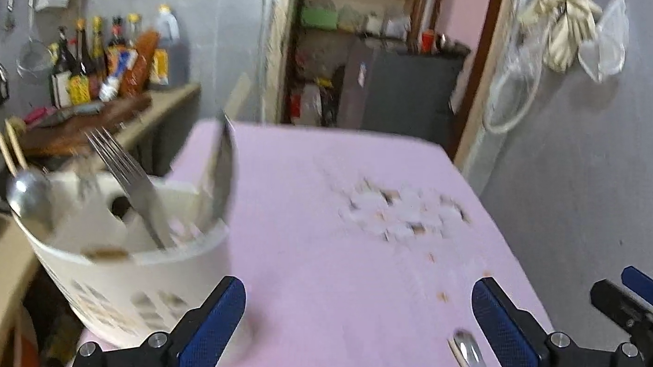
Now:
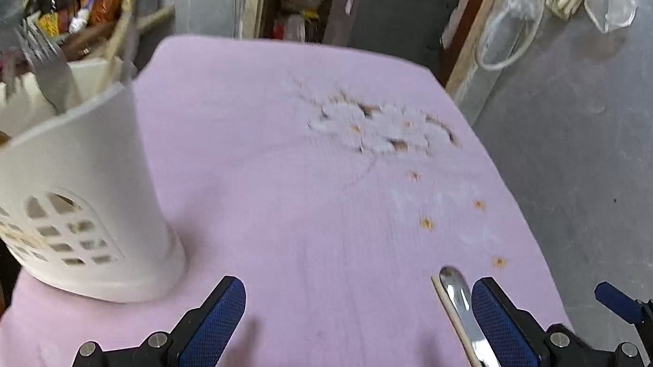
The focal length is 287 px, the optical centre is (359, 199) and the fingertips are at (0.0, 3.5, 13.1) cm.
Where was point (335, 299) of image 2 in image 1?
[372, 364]
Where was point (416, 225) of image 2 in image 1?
[434, 300]
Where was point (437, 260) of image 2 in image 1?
[452, 326]
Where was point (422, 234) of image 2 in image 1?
[440, 307]
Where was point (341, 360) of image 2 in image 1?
out of view
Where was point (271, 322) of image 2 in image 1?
out of view
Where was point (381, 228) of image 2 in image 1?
[406, 306]
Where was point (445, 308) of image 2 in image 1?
[459, 364]
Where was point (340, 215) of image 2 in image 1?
[373, 296]
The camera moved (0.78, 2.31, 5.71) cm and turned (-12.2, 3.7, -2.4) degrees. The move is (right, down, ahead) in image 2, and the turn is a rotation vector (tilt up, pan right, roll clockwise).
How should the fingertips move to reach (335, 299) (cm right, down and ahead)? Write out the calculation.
Same point in image 1: (372, 364)
Lens distortion: too large to triangulate
Estimated depth ≈ 17.0 cm
Right of the camera ≈ -1.5 cm
Down from the camera ≈ 6.2 cm
From the fingertips = (right, down, depth) - fingertips = (-1.5, 6.2, 17.0) - (0.0, 3.5, 13.1) = (-1.5, 2.7, 3.9) cm
Would closing now pinch that exact spot? no
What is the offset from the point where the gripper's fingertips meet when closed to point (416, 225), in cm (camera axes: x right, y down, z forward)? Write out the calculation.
Same point in image 1: (434, 300)
Lens distortion: too large to triangulate
Estimated depth ≈ 22.9 cm
Right of the camera = (x - centre x) * depth / focal length = (416 - 359) * 22.9 / 287 = 4.5 cm
Down from the camera = (y - centre y) * depth / focal length = (225 - 199) * 22.9 / 287 = 2.1 cm
From the fingertips = (right, down, depth) - fingertips = (4.5, 2.1, 22.9) - (0.0, 3.5, 13.1) = (4.5, -1.4, 9.8) cm
Would closing now pinch that exact spot? no
